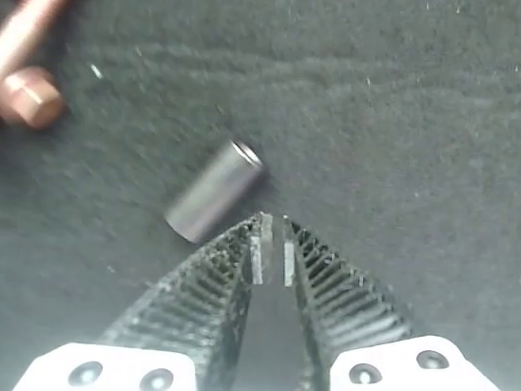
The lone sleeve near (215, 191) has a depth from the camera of 6 in.
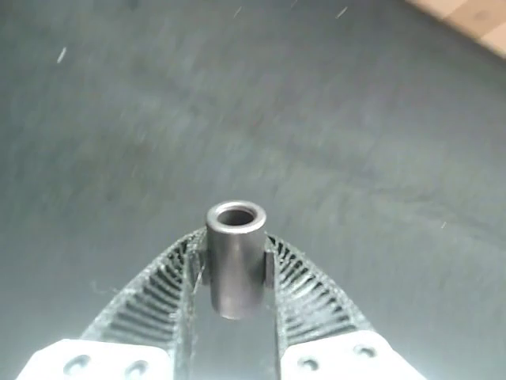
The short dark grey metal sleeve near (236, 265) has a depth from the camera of 5 in.
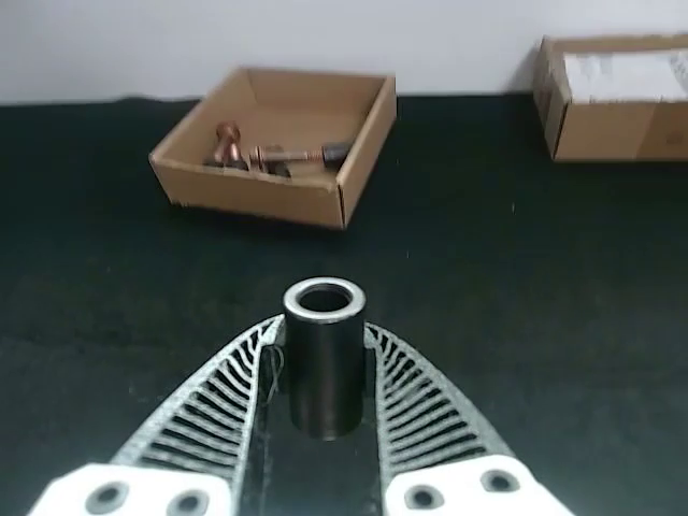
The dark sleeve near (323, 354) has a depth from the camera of 4 in.
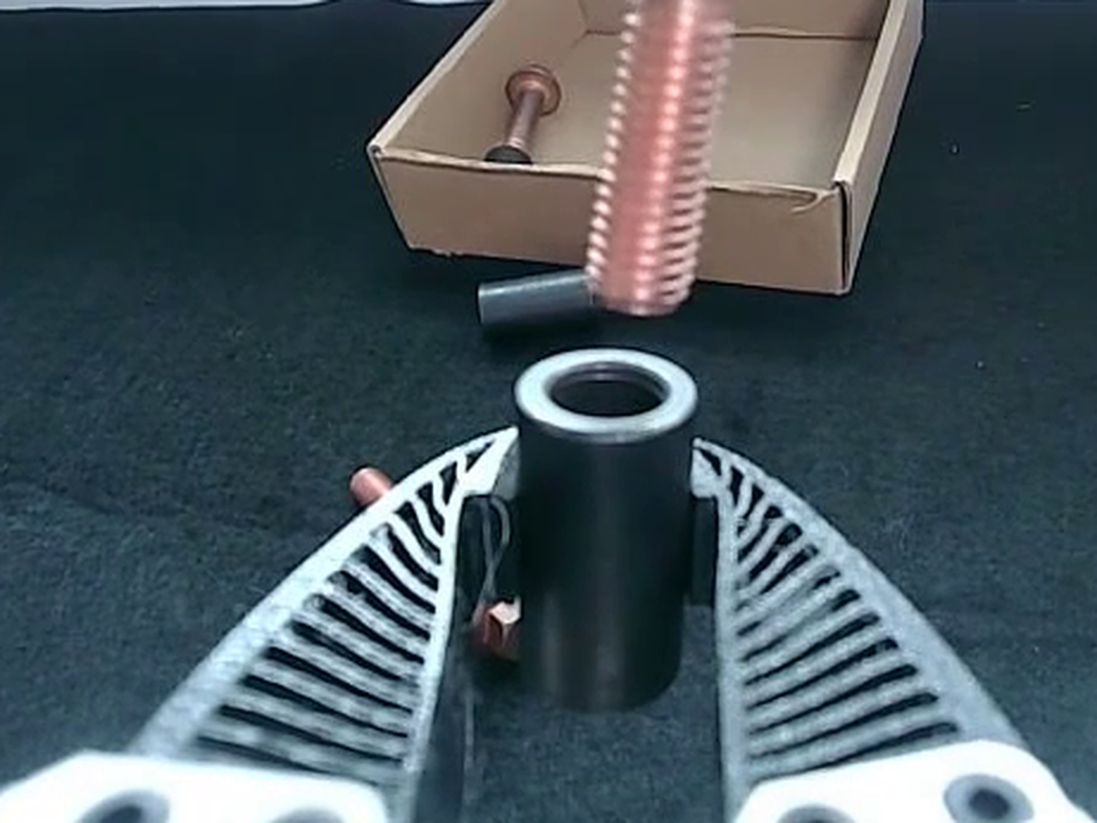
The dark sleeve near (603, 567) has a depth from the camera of 5 in.
